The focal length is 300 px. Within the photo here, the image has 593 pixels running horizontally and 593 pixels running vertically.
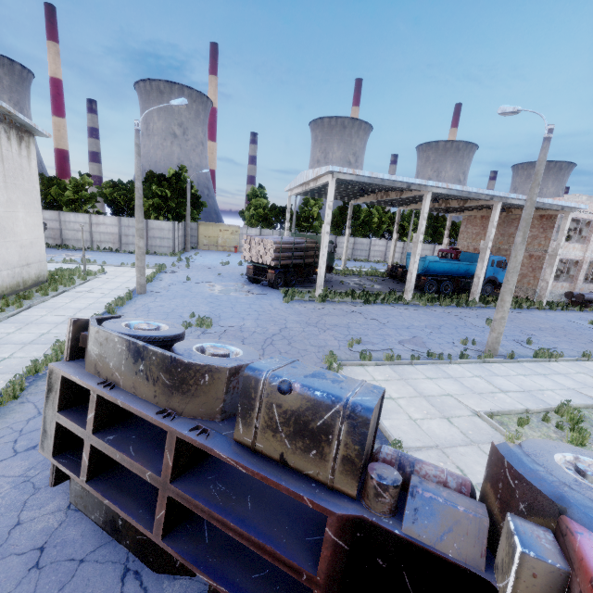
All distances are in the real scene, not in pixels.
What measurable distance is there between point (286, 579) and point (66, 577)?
2.89 m

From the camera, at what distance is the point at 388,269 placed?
32031 millimetres

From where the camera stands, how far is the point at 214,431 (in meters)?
3.43

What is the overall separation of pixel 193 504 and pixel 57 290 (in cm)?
1728

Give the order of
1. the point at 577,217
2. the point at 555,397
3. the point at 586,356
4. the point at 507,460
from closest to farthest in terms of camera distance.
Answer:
the point at 507,460 < the point at 555,397 < the point at 586,356 < the point at 577,217

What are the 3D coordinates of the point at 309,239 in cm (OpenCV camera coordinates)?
(108, -459, 2389)

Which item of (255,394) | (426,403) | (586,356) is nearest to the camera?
(255,394)

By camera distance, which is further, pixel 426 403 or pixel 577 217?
pixel 577 217

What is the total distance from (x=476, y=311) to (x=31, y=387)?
2334 centimetres

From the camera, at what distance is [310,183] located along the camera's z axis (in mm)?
22969

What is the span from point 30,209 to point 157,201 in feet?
65.6

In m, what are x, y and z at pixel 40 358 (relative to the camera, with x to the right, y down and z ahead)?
(-7.56, 1.82, 8.75)

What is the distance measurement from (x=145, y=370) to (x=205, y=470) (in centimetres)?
147

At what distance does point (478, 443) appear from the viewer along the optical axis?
703 centimetres

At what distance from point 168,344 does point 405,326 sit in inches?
528

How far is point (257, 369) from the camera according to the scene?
3168 mm

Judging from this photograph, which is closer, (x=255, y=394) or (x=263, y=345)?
(x=255, y=394)

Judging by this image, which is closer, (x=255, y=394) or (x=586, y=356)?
(x=255, y=394)

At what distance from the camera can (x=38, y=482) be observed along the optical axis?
16.3 feet

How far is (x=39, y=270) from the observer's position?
54.2 feet

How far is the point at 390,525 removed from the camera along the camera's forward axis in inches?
98.2

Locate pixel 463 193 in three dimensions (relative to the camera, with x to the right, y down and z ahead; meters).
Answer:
(11.62, -7.18, 20.61)

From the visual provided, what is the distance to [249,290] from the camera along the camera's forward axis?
2023 centimetres
